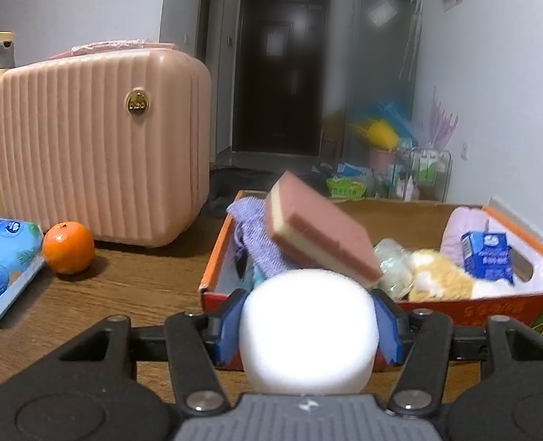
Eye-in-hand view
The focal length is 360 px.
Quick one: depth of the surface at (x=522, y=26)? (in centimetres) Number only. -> 98
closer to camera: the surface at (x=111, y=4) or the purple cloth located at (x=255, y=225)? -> purple cloth located at (x=255, y=225)
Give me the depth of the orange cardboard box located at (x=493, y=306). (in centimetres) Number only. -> 22
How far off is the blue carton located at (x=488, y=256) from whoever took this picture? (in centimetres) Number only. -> 33
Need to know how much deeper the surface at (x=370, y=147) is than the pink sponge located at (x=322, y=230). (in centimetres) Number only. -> 240
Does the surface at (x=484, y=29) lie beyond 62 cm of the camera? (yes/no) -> Yes
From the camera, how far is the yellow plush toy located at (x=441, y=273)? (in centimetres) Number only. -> 28
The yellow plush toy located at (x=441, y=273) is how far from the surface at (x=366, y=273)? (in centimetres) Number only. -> 7
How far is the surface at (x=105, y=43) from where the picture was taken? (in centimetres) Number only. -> 41
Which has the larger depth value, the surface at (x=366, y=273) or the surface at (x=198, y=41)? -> surface at (x=198, y=41)
